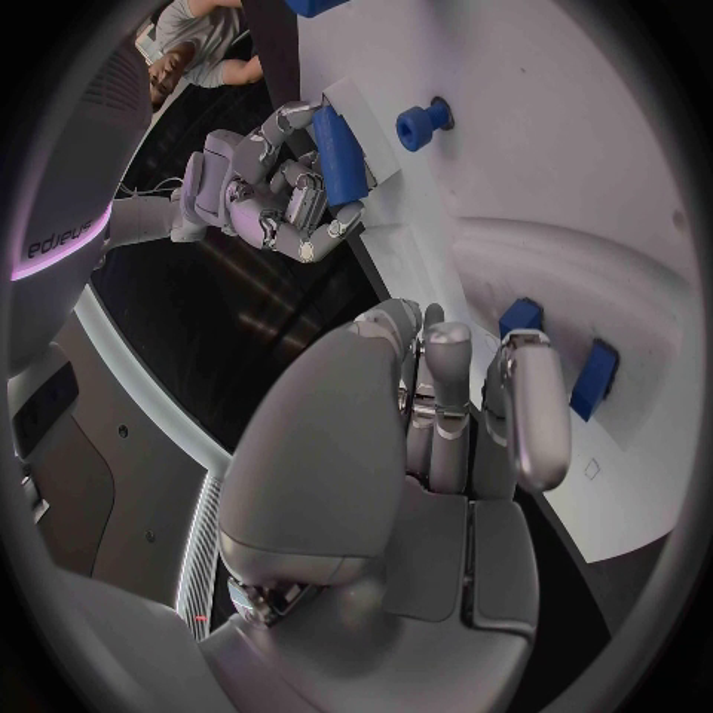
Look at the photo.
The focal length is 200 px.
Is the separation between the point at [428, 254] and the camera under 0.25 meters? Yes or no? yes
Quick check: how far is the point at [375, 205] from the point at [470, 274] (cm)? about 14.5 centimeters
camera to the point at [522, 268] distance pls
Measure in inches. about 2.7 inches
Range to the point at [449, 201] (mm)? about 89 millimeters
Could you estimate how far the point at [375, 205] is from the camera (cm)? about 20.6 centimeters
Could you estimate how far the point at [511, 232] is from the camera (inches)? about 2.8 inches
